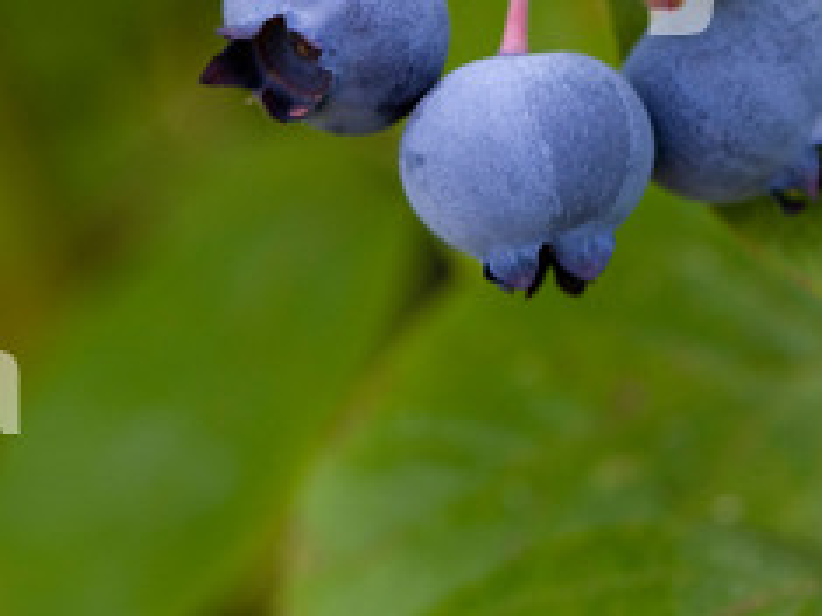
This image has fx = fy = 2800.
<question>Find the distance between the ripe blue blueberry at (529, 166) and the camera.
(A) 7.9 cm
(B) 15.1 cm</question>
<answer>B</answer>
<question>Judging by the image, how wide do you think the ripe blue blueberry at (529, 166) is?</question>
<answer>1.3 cm.</answer>
